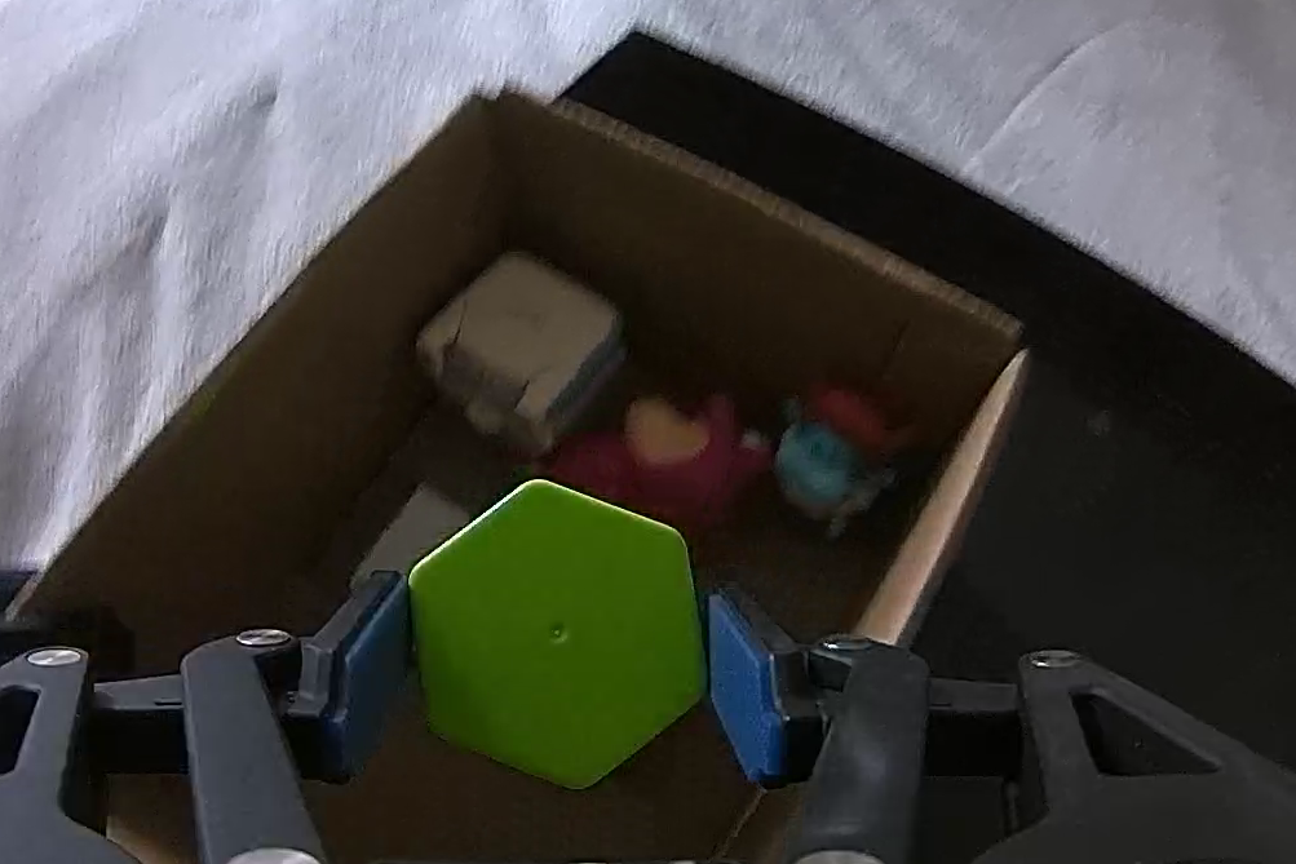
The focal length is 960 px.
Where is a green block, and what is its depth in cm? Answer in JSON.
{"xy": [556, 612], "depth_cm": 13.3}
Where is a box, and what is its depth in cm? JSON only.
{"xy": [233, 526], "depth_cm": 22.5}
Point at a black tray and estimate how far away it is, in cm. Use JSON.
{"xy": [1180, 519], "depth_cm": 26.9}
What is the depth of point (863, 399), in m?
0.231
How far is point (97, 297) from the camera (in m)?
0.331
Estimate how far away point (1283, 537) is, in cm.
26.2
